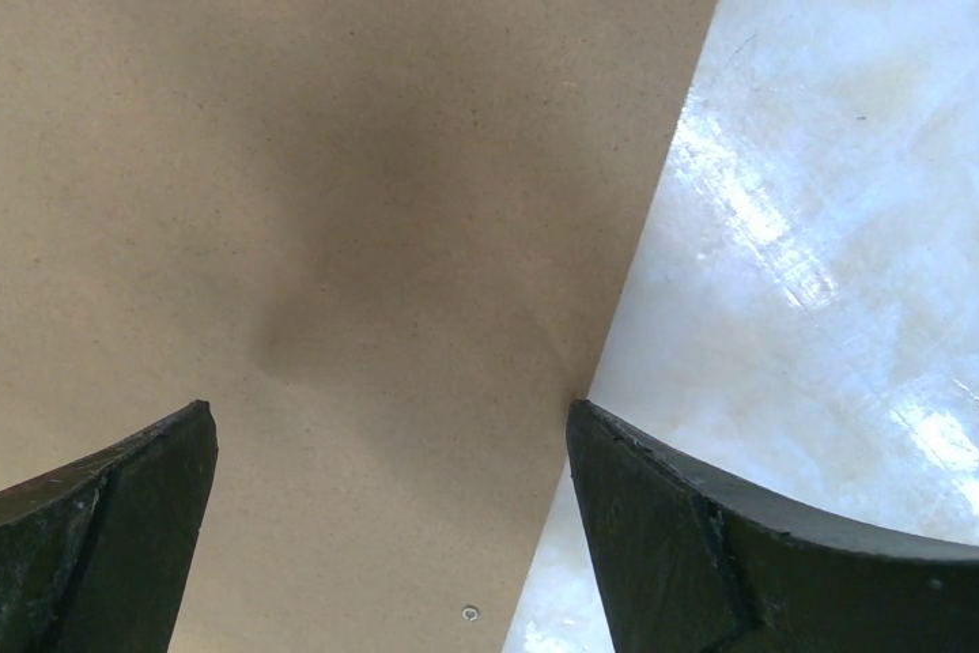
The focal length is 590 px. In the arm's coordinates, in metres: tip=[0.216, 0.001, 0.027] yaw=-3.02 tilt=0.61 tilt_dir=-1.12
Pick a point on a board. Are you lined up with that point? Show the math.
Board: at (238, 204)
Spot straight below the gripper: (403, 390)
Gap right in the image ≈ -0.044 m
Gap up in the image ≈ 0.049 m
Image right, in the arm's axes = (cos(yaw), sin(yaw)) = (cos(-3.02), sin(-3.02)) = (-0.993, -0.121)
Image up, in the arm's axes = (-sin(yaw), cos(yaw)) = (0.121, -0.993)
Move = gap right × image right + gap up × image up = -0.044 × (-0.993, -0.121) + 0.049 × (0.121, -0.993) = (0.050, -0.043) m
Goal = tip + move = (0.216, 0.001) + (0.050, -0.043) = (0.266, -0.042) m
Distance to move = √(0.050² + (-0.043)²) = 0.066 m
Lined up (within 0.02 m)? 0.066 ≥ 0.02, so no
